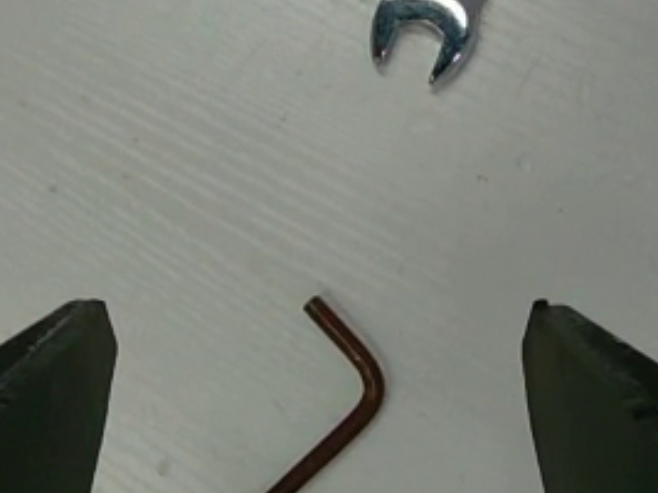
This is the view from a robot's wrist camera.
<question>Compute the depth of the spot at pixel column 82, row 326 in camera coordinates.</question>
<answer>134 millimetres.</answer>
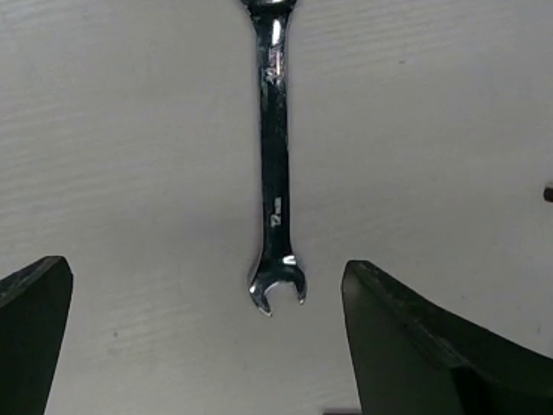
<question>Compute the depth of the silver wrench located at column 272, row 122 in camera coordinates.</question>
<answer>228 millimetres.</answer>
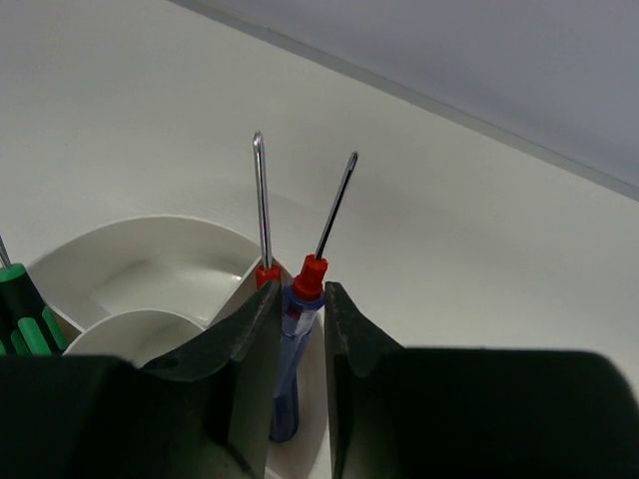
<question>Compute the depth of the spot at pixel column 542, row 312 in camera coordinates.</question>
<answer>297 millimetres.</answer>
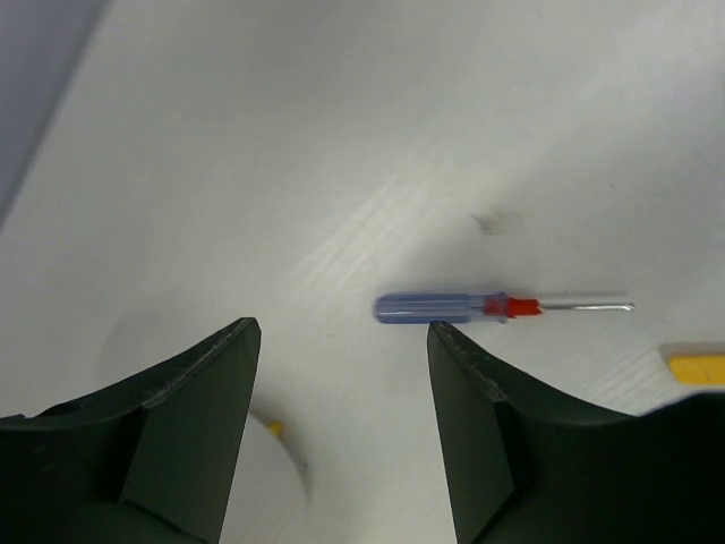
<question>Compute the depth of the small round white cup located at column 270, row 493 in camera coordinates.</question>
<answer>252 millimetres.</answer>
